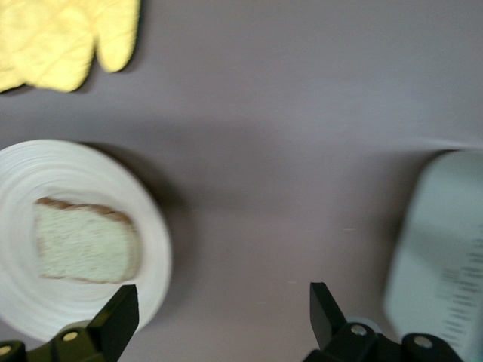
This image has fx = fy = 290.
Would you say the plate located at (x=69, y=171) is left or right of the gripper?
left

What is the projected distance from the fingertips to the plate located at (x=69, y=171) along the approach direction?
23.7 cm

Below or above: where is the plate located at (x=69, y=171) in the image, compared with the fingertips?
above

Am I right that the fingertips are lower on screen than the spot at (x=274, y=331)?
no

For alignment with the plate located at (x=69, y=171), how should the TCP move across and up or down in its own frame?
22.1 cm to the left, 4.7 cm up

